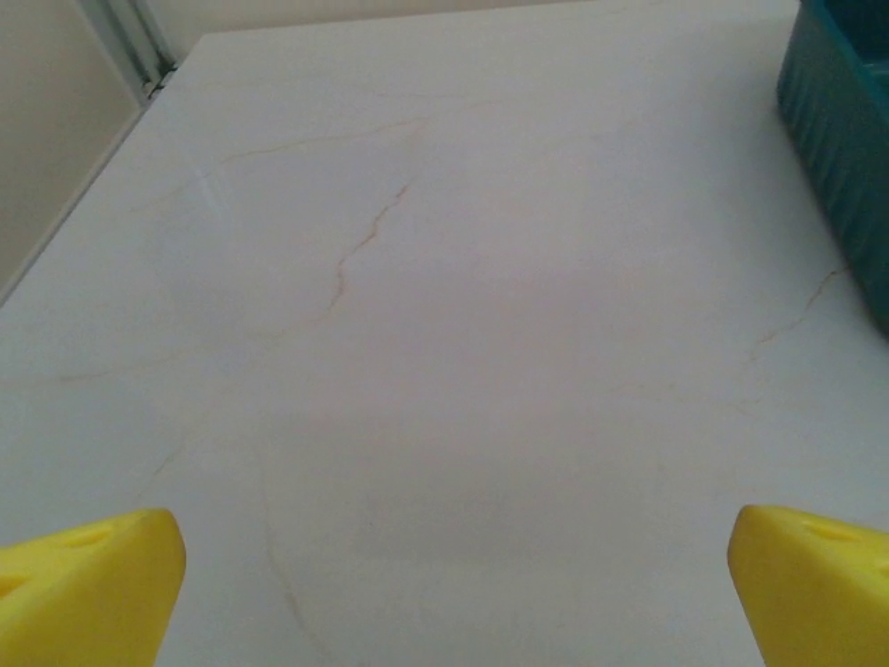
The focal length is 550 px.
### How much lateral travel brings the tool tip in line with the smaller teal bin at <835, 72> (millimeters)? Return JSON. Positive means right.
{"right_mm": 161}

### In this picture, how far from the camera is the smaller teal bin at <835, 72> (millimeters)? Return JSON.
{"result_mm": 227}

